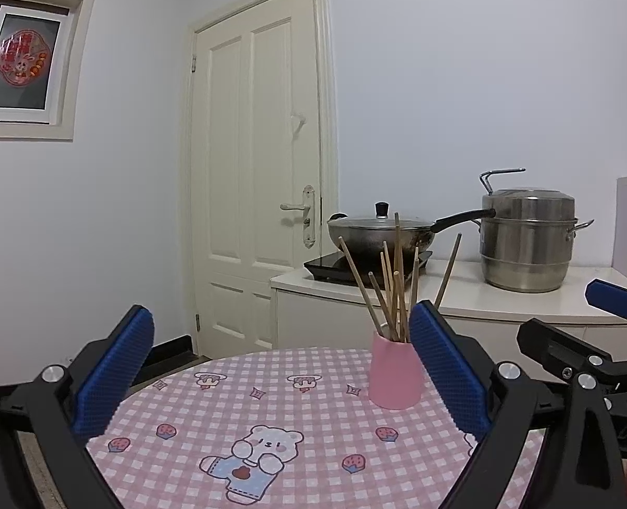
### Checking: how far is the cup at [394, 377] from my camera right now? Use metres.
From where the picture was taken, the cup at [394, 377] is about 0.402 metres away.

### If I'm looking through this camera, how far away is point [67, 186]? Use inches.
The distance from the camera to point [67, 186] is 46.0 inches.

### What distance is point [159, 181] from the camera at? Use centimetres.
The range from the camera to point [159, 181] is 161.7 centimetres.

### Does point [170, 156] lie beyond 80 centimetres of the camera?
yes

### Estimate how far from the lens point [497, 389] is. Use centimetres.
Point [497, 389] appears at a camera distance of 7.1 centimetres.

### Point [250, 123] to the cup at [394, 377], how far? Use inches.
The Euclidean distance from point [250, 123] to the cup at [394, 377] measures 52.9 inches.

